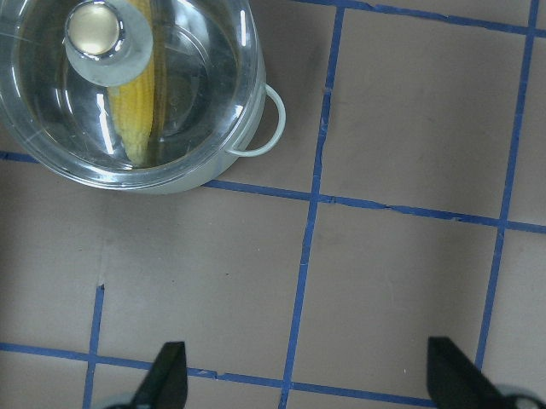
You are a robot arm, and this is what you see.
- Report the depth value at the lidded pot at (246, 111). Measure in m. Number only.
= 0.354
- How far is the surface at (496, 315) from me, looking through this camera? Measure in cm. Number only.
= 49.4
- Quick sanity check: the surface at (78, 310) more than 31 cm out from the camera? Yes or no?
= yes
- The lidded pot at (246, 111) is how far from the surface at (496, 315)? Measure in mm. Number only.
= 402
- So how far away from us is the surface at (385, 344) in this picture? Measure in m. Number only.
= 0.494
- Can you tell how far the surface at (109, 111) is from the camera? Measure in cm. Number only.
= 39.0
